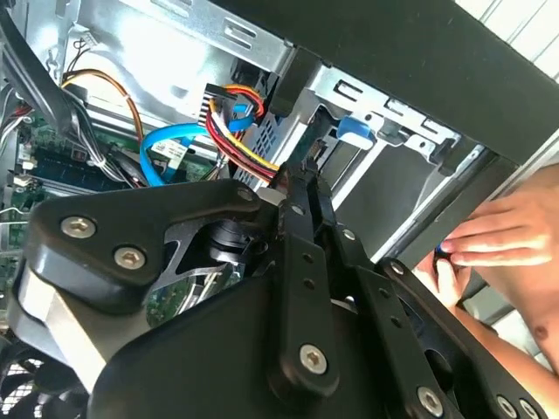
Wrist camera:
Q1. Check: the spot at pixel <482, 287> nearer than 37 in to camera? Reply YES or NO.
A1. NO

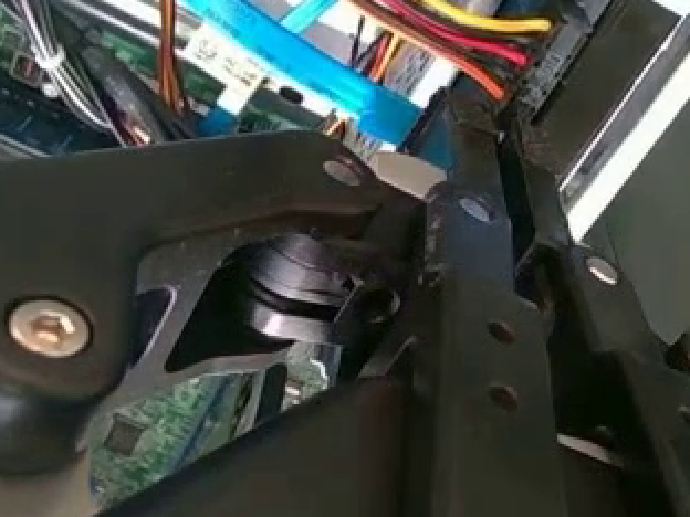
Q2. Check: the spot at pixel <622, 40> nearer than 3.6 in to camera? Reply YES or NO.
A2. NO

